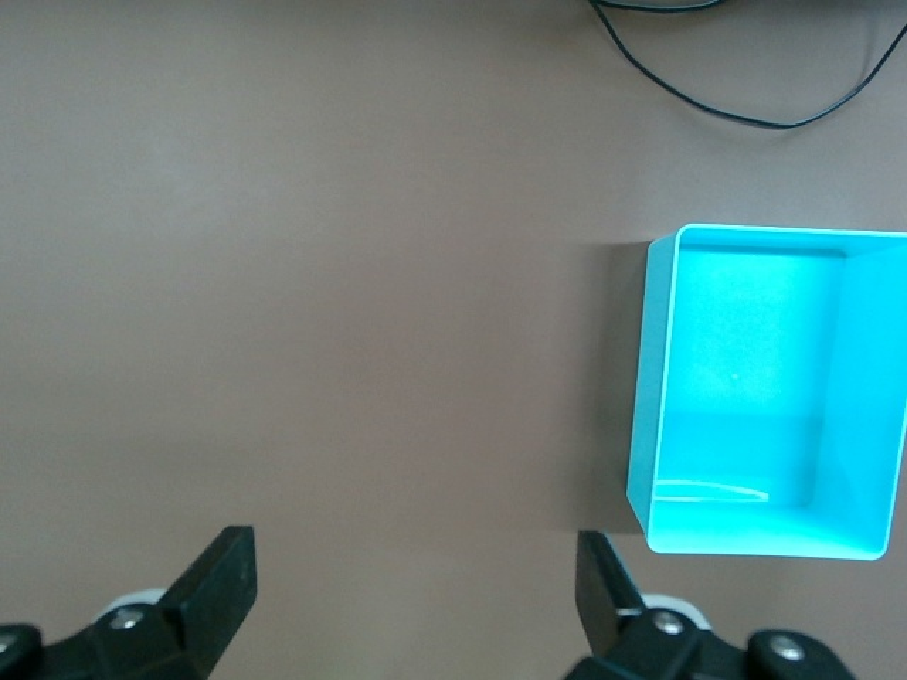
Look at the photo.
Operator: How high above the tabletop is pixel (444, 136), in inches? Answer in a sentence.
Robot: Its height is 0.0 inches.
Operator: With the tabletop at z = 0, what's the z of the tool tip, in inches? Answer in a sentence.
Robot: The drop is 17.7 inches.
